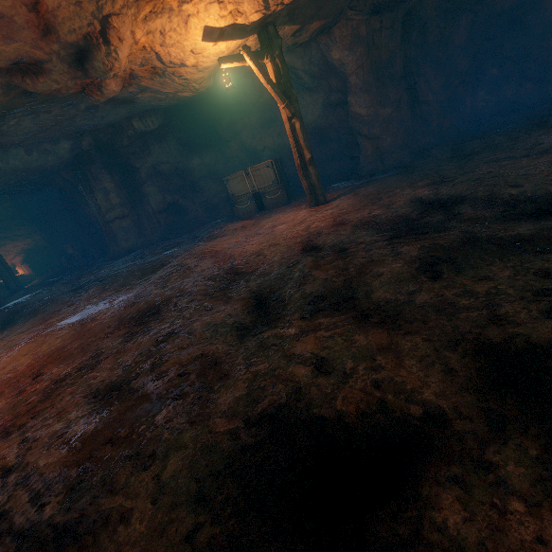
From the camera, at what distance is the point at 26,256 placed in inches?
777

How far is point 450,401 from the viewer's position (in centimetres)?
171

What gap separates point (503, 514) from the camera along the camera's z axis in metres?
1.15

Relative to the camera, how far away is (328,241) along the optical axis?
530 centimetres

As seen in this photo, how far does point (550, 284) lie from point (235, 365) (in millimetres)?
2593

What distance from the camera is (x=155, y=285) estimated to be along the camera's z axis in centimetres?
619

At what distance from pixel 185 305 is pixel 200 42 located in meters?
6.55

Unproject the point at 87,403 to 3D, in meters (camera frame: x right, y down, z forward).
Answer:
(-1.84, 1.25, 3.09)

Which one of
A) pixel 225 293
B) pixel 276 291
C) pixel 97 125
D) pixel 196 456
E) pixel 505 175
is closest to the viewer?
pixel 196 456

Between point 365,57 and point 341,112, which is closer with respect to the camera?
point 365,57

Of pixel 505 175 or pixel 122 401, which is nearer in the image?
pixel 122 401

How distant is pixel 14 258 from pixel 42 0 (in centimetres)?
1920

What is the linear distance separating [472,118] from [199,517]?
18.2 m

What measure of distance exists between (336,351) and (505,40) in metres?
17.9

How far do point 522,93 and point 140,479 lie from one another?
19.5m

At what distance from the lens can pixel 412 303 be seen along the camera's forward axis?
2.64 meters

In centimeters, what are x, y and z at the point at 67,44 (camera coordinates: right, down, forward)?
(-423, -472, 621)

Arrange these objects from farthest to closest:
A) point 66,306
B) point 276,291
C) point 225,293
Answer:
point 66,306, point 225,293, point 276,291

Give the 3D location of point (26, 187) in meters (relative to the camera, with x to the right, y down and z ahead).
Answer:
(-12.70, -4.52, 15.82)

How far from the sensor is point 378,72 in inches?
399

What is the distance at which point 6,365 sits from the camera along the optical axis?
492 centimetres

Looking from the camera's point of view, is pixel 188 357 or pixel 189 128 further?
pixel 189 128

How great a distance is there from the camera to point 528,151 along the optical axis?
628cm
